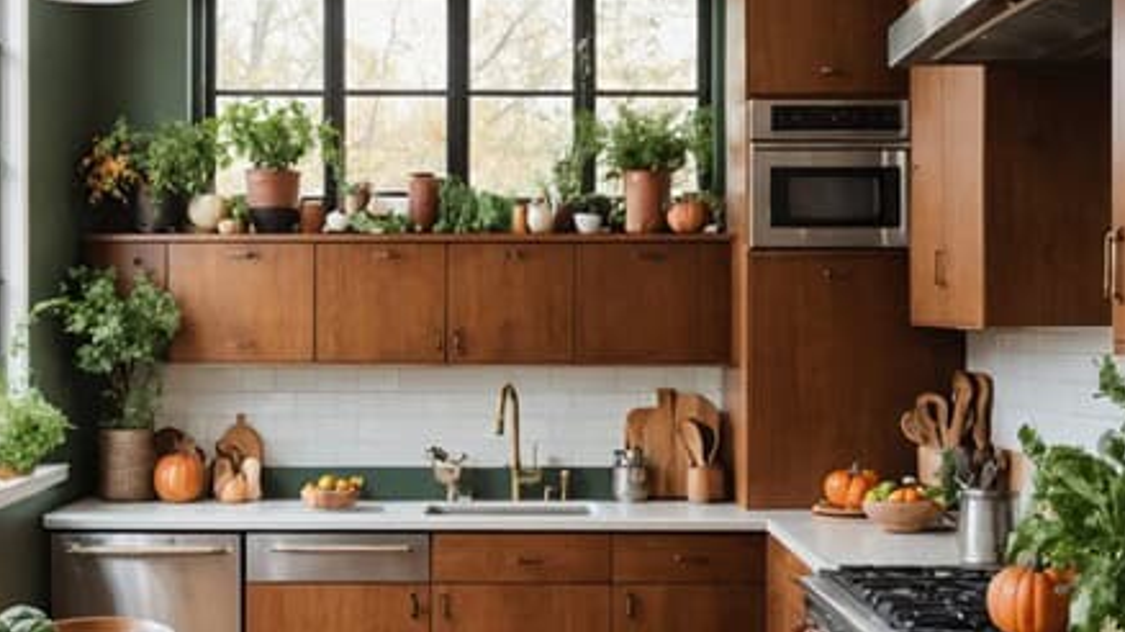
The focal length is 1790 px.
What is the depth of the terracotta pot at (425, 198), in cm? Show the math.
Endpoints: (424, 171), (422, 232)
Real span ≈ 21.1 cm
Apparent span = sqrt((424 - 422)^2 + (232 - 171)^2) = 61 px
Distance from the camera = focal length * real span / apparent span = 1790 * 21.1 / 61 = 619.2 cm
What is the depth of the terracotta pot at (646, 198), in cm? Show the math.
Endpoints: (646, 169), (646, 236)
Real span ≈ 23.0 cm
Apparent span = 236 - 169 = 67 px
Distance from the camera = focal length * real span / apparent span = 1790 * 23.0 / 67 = 614.5 cm
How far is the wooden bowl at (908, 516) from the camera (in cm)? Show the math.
Endpoints: (863, 515), (943, 516)
Real span ≈ 23.2 cm
Apparent span = sqrt((943 - 863)^2 + (516 - 515)^2) = 80 px
Distance from the camera = focal length * real span / apparent span = 1790 * 23.2 / 80 = 519.1 cm
